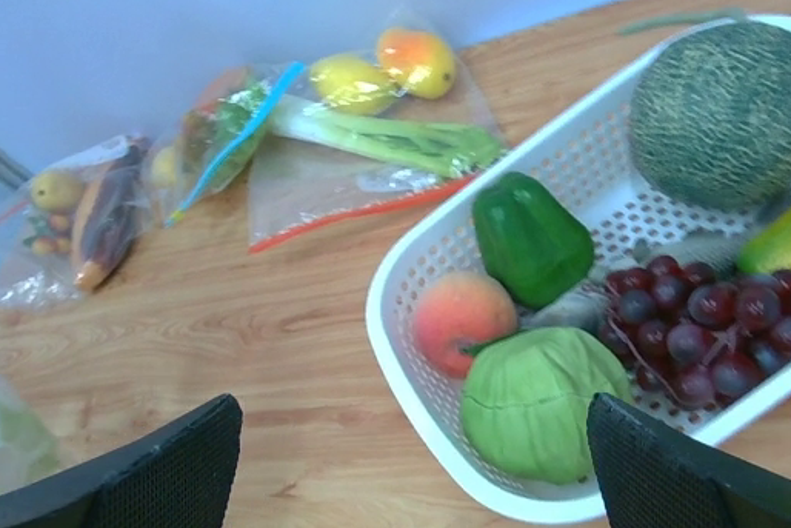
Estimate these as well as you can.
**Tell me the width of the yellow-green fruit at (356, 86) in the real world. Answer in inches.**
2.4 inches wide.

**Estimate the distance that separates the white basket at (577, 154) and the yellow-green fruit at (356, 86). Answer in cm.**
About 29.7 centimetres, straight-line.

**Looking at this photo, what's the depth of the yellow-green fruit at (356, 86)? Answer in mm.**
It's roughly 636 millimetres from the lens.

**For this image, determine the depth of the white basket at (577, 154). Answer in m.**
The white basket at (577, 154) sits about 0.443 metres away.

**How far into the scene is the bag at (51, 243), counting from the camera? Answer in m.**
Around 0.773 metres.

